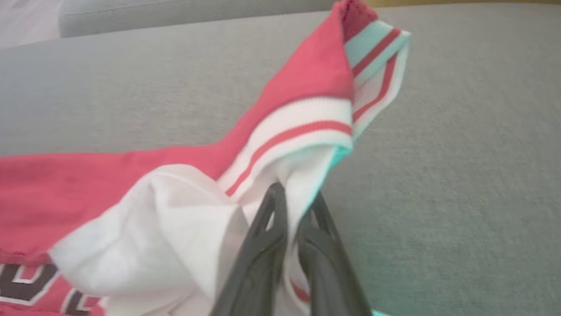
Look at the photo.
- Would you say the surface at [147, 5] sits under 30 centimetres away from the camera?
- no
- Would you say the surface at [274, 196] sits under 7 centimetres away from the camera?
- no
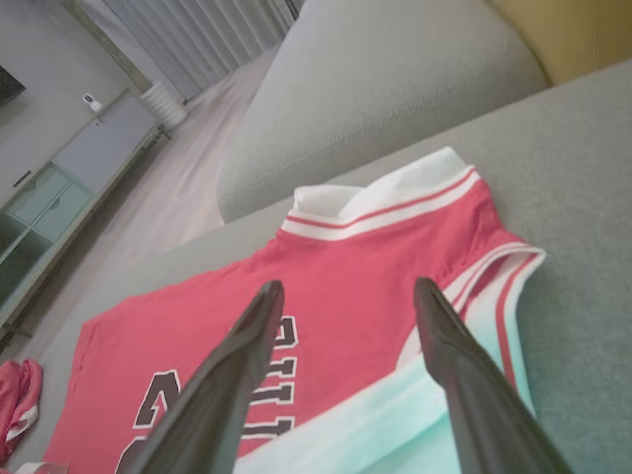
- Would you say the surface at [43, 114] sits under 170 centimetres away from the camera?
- no
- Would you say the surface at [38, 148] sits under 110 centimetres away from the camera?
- no
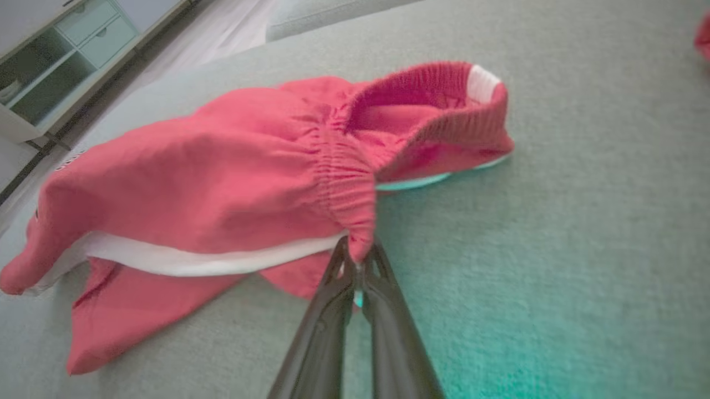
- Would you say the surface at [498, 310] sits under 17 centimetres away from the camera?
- yes
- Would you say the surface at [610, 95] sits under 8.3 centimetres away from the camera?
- no
